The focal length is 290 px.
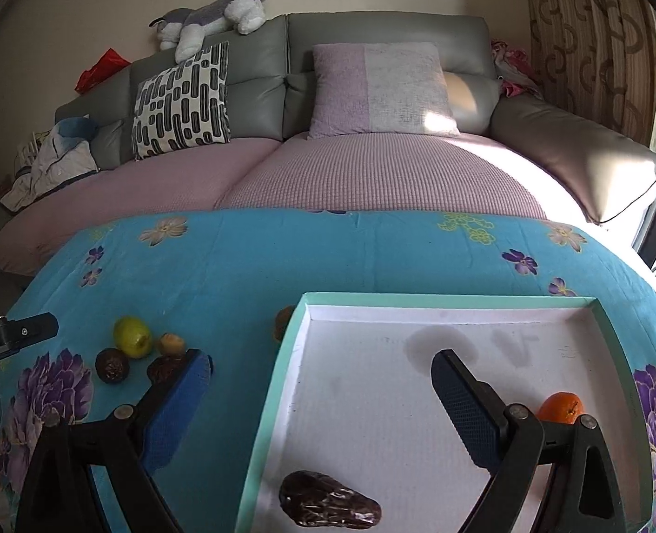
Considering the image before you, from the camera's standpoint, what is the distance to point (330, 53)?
681 mm

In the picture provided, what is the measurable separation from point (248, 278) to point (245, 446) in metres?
0.172

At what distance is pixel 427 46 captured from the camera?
65.1 centimetres

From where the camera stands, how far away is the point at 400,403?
174 mm

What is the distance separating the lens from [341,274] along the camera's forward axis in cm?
28.4

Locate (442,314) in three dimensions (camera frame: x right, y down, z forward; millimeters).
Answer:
(93, 38, 216)

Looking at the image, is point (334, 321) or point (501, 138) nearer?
point (334, 321)

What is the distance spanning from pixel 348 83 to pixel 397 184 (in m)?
0.417

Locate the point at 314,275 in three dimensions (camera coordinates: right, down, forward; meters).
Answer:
(-0.014, 0.009, 0.287)

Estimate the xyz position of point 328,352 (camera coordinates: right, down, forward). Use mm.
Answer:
(1, 65, 211)

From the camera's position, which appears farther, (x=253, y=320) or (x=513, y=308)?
(x=253, y=320)

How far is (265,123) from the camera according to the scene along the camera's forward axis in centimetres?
86.2

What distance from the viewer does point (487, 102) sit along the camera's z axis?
0.722 metres

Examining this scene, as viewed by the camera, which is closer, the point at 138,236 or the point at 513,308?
the point at 513,308

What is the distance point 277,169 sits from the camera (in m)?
0.524

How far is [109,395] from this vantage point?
17.8 centimetres

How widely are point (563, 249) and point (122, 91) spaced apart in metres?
1.645

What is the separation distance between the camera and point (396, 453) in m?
0.147

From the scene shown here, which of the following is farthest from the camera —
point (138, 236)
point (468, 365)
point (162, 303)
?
point (138, 236)

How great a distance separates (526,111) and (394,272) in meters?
0.796

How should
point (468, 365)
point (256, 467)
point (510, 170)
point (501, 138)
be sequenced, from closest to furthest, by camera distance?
point (256, 467), point (468, 365), point (510, 170), point (501, 138)

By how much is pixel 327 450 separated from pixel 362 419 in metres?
0.031

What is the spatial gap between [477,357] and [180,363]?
0.665 feet
